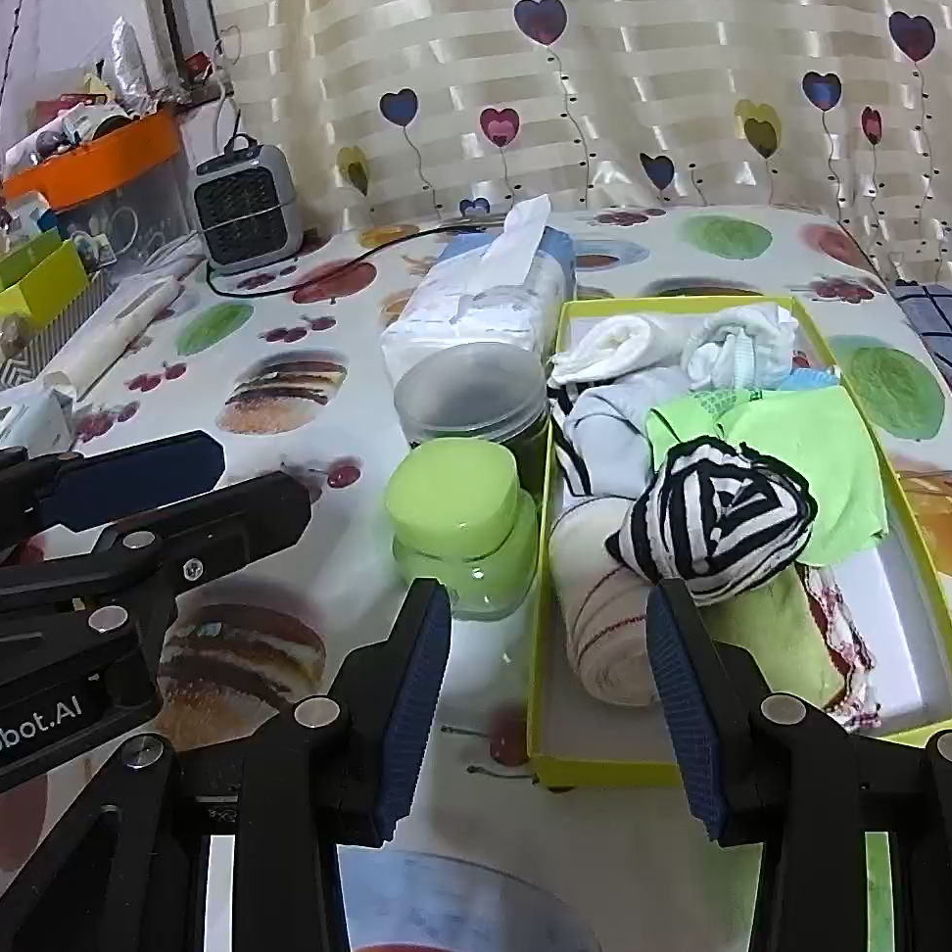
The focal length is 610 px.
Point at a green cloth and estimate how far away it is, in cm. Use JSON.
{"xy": [816, 430], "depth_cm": 22.4}
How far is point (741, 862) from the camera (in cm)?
15.5
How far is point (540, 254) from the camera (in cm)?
34.9
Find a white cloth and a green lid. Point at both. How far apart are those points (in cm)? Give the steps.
White cloth: pixel (631, 342), depth ≈ 24.6 cm
Green lid: pixel (451, 497), depth ≈ 21.6 cm
Offset in the image plane ≈ 9.3 cm
Depth offset = 24.6 − 21.6 = 3.0 cm
Distance = √(offset in the image plane² + depth offset²) = √(9.3² + 3.0²) = 9.8 cm
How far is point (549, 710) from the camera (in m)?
0.194
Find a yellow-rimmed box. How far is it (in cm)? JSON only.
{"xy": [582, 739], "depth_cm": 18.8}
